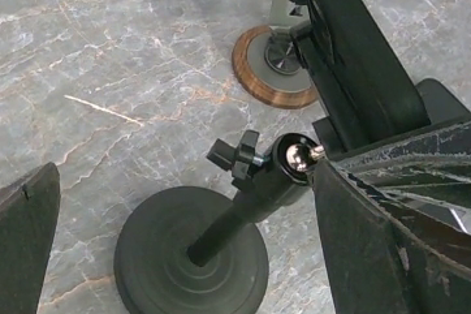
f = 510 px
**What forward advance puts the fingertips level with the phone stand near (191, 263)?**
Approximately 6.3 centimeters.

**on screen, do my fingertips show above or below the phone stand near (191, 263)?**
Above.

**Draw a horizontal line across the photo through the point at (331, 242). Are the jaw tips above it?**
Yes.

